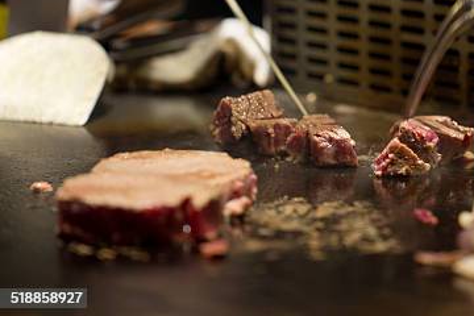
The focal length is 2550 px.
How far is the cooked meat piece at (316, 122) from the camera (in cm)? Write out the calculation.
Edges: (299, 122), (335, 119)
Physical size ≈ 2.1 cm
Size in pixels = √((335 - 299)² + (122 - 119)²) = 36 px
Depth = focal length · physical size / size in pixels = 2550 · 2.1 / 36 = 148.8 cm
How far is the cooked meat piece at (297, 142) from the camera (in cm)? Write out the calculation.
Edges: (300, 122), (300, 162)
Physical size ≈ 2.3 cm
Size in pixels = 162 - 122 = 40 px
Depth = focal length · physical size / size in pixels = 2550 · 2.3 / 40 = 146.6 cm
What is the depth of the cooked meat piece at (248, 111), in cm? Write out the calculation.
Edges: (211, 133), (274, 94)
Physical size ≈ 4.3 cm
Size in pixels = √((274 - 211)² + (133 - 94)²) = 74 px
Depth = focal length · physical size / size in pixels = 2550 · 4.3 / 74 = 148.2 cm
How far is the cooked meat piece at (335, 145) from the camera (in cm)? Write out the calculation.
Edges: (307, 145), (356, 145)
Physical size ≈ 2.8 cm
Size in pixels = 356 - 307 = 49 px
Depth = focal length · physical size / size in pixels = 2550 · 2.8 / 49 = 145.7 cm
